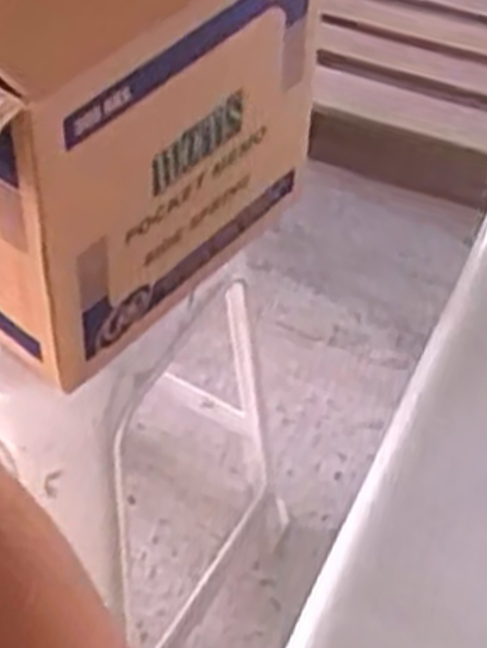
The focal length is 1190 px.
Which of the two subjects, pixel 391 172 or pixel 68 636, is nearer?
pixel 68 636

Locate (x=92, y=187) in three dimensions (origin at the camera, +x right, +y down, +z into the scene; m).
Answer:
(-0.099, -0.089, 0.768)

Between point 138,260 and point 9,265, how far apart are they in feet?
0.31

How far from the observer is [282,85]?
0.88 meters

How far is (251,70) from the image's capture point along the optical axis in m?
0.83

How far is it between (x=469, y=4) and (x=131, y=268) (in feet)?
3.62

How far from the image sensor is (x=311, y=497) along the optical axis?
1.46 meters

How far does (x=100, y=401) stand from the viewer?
964mm

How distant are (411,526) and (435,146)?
1187 mm

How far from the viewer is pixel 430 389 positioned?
1.981ft

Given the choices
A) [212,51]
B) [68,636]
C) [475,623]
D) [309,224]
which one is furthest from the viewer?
[309,224]

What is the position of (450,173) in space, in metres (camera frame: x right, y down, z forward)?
(0.288, -0.211, 1.677)

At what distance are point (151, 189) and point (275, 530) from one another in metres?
0.68

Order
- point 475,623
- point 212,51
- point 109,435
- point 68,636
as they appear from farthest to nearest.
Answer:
point 109,435 > point 212,51 > point 475,623 > point 68,636

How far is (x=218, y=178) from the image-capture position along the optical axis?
0.88m

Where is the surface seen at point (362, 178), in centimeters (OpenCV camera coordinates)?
(17.1, -21.0, 172.0)

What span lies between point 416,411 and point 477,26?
1280 mm

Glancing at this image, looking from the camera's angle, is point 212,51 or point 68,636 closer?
point 68,636

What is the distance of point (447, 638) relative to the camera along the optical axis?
538 mm

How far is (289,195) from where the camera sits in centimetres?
98.4

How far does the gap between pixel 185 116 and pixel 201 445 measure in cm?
73.4

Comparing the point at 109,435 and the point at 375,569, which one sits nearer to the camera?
the point at 375,569

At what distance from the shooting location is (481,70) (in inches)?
67.42
